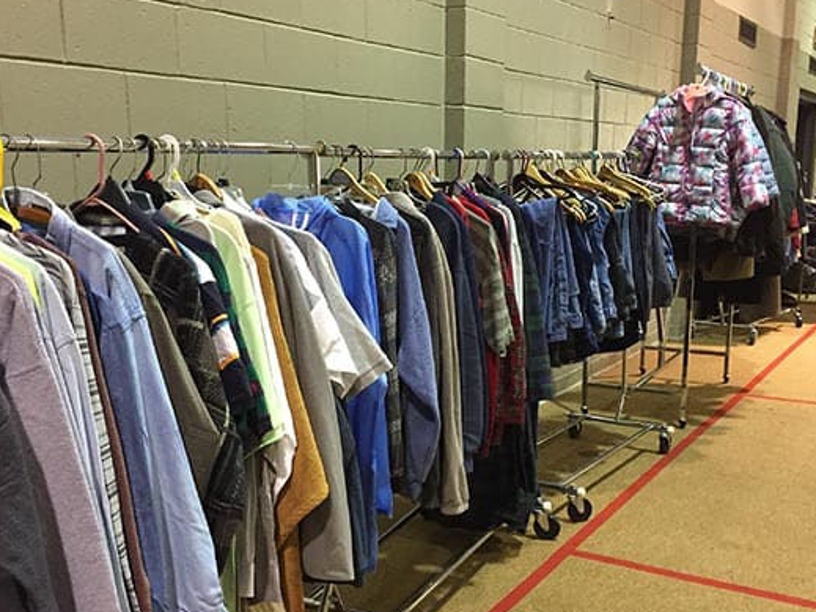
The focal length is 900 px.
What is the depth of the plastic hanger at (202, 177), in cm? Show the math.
Opposite edges: (199, 140), (220, 201)
Actual size: about 15.0 cm
Size in the image = sqrt((220 - 199)^2 + (201 - 140)^2) = 65 px
Distance = focal length * actual size / size in the image = 900 * 15.0 / 65 = 207.7 cm
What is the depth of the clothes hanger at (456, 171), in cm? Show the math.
Opposite edges: (452, 147), (448, 190)
Actual size: about 13.3 cm
Size in the image = sqrt((452 - 448)^2 + (190 - 147)^2) = 43 px
Distance = focal length * actual size / size in the image = 900 * 13.3 / 43 = 278.4 cm
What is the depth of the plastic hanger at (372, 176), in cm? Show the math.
Opposite edges: (360, 147), (380, 197)
Actual size: about 15.5 cm
Size in the image = sqrt((380 - 360)^2 + (197 - 147)^2) = 54 px
Distance = focal length * actual size / size in the image = 900 * 15.5 / 54 = 258.3 cm
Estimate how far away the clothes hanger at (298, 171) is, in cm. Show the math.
Opposite edges: (293, 141), (293, 193)
Actual size: about 18.3 cm
Size in the image = 193 - 141 = 52 px
Distance = focal length * actual size / size in the image = 900 * 18.3 / 52 = 316.7 cm
